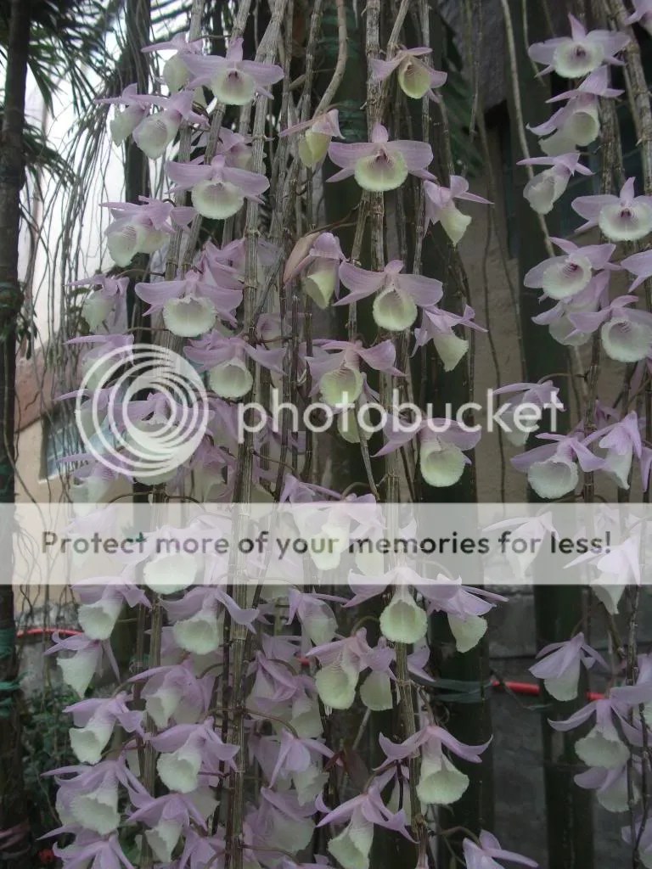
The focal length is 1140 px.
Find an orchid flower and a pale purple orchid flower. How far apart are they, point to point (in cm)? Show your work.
Orchid flower: pixel (192, 302), depth ≈ 63.1 cm
Pale purple orchid flower: pixel (435, 762), depth ≈ 58.6 cm
Gap in the image plane ≈ 27.4 cm
Depth gap = 63.1 - 58.6 = 4.5 cm
Straight-line distance = √(gap in the image plane² + depth gap²) = √(27.4² + 4.5²) = 27.8 cm
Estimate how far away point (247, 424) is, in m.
0.644
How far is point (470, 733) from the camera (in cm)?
76.7
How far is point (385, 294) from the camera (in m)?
0.609
